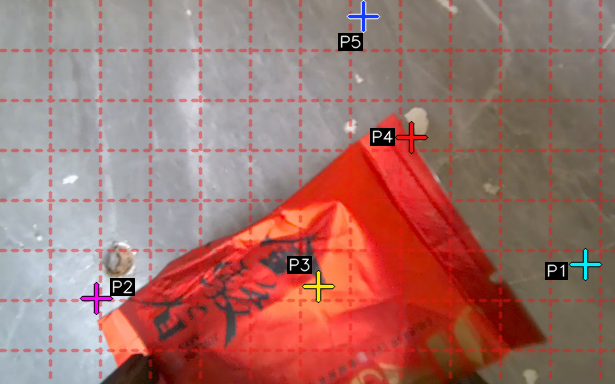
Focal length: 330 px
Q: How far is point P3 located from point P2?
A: 7.3 cm
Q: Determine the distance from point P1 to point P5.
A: 10.6 cm
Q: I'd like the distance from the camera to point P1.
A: 11.5 cm
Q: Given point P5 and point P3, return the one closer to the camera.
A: Point P3
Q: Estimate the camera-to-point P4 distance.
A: 11.1 cm
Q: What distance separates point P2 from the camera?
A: 10.1 cm
